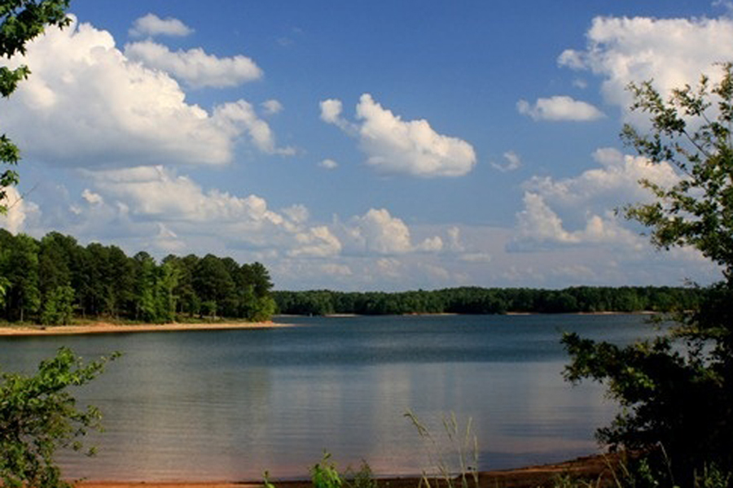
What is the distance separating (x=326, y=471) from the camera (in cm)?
668

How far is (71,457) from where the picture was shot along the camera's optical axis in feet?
88.7

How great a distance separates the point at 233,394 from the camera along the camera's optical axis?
159 ft

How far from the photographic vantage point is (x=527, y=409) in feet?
133

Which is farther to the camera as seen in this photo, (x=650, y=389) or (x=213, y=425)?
(x=213, y=425)

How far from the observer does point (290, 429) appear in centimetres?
3412

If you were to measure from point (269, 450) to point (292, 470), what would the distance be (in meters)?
3.92

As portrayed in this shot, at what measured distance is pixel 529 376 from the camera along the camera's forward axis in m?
58.6

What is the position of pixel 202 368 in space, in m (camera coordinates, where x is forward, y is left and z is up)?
(67.88, 14.28, -10.88)

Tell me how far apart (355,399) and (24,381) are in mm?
34238

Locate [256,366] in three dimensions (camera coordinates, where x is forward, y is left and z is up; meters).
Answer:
(72.50, 10.18, -11.39)

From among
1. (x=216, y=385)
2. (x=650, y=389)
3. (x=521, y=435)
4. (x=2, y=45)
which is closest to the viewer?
(x=2, y=45)

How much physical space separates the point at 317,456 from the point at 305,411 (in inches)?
511

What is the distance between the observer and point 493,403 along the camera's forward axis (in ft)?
141

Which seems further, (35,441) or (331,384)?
(331,384)

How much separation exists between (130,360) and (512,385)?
40141 millimetres

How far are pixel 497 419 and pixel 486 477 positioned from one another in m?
14.9

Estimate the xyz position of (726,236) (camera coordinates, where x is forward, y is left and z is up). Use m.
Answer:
(14.67, -6.78, 0.15)

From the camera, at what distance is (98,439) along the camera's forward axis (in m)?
31.2

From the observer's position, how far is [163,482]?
22.9m

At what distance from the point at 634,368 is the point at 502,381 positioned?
42285 millimetres

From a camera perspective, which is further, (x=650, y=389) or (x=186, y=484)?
(x=186, y=484)

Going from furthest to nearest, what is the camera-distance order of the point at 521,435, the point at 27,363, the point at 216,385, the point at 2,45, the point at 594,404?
the point at 27,363
the point at 216,385
the point at 594,404
the point at 521,435
the point at 2,45
